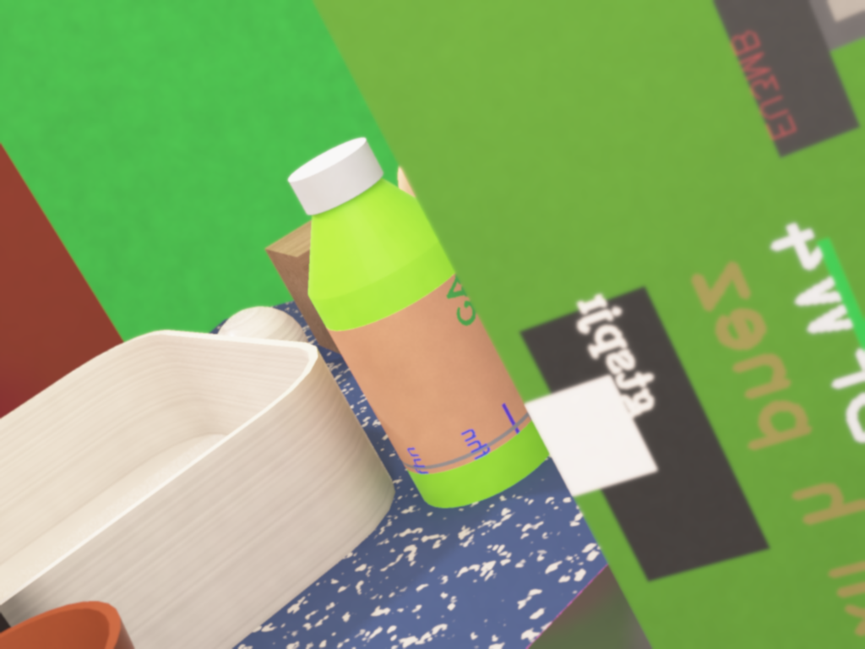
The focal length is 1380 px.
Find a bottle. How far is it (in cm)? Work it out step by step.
Pixel: (411, 333)
Edges: (316, 158), (492, 495)
Size in the image = √((492 - 316)² + (495 - 158)²) = 380 px
Physical size ≈ 13.2 cm
Distance from the camera = focal length · physical size / size in the image = 1380 · 13.2 / 380 = 47.9 cm
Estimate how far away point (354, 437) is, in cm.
51.1
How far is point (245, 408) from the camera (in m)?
0.627
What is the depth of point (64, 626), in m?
0.359
